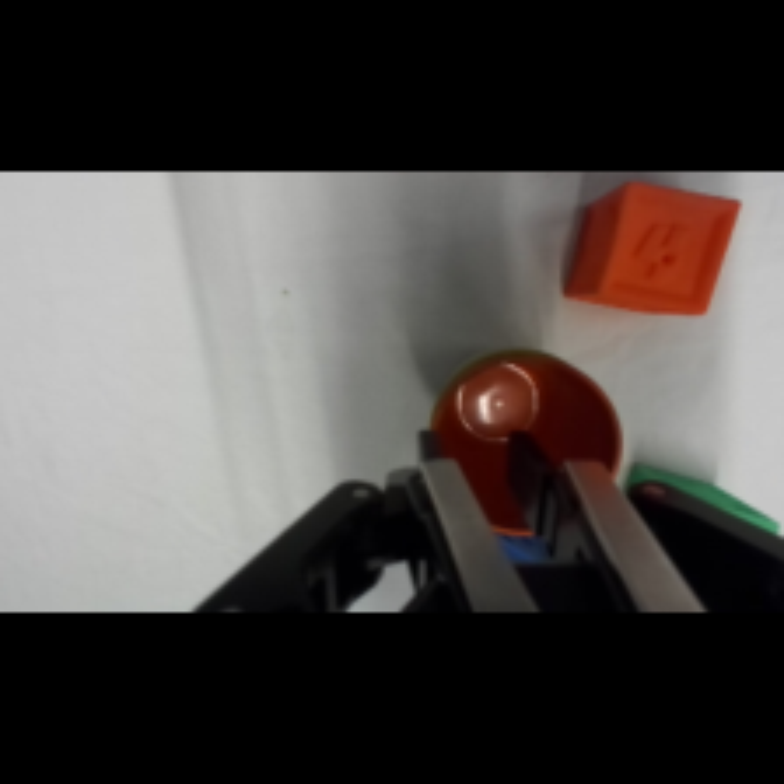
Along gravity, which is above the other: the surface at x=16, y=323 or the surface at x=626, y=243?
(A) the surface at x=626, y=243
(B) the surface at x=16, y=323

A

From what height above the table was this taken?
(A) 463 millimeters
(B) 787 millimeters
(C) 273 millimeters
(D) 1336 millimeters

C

